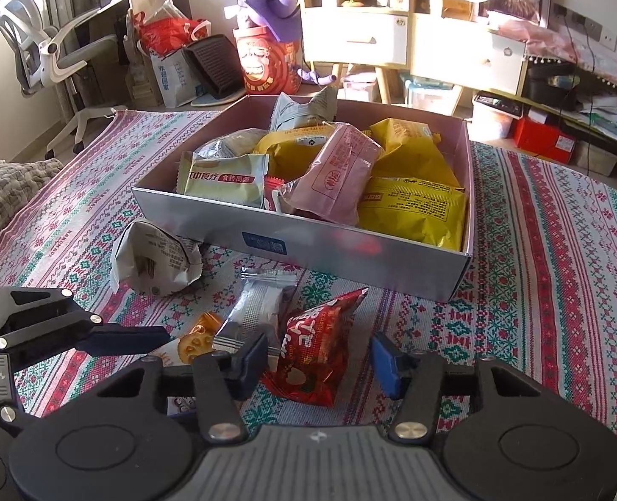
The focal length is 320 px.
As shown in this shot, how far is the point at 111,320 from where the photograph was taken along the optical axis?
199 millimetres

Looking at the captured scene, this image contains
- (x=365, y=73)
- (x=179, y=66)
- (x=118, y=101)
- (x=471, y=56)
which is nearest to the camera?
(x=471, y=56)

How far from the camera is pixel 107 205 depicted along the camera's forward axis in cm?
29.8

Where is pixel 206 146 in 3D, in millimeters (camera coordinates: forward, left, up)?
(265, 93, 95)

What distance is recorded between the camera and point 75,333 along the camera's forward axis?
4.84 inches

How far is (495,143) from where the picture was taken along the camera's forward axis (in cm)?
93.0

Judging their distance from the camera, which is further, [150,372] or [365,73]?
[365,73]

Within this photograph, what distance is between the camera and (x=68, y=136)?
4.801ft

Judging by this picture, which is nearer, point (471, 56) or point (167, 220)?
point (167, 220)

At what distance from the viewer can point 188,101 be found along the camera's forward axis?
4.539 feet

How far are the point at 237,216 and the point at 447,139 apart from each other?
230 millimetres

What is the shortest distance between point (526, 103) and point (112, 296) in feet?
3.888

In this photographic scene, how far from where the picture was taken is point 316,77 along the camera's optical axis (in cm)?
112.4

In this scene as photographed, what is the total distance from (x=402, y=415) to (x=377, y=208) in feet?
0.467

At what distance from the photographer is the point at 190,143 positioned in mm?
279

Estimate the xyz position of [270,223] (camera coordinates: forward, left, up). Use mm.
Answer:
(190, 23, 16)

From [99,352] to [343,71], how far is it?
1219mm

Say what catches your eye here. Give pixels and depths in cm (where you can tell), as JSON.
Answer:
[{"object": "red bucket", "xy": [269, 63], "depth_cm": 114.4}, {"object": "crumpled white packet", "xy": [159, 262], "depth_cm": 19.3}, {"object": "silver packet", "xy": [260, 308], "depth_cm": 17.1}, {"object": "open box", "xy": [362, 253], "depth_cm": 18.0}, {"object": "red packet", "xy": [315, 351], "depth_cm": 12.6}, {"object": "office chair", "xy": [44, 50]}]
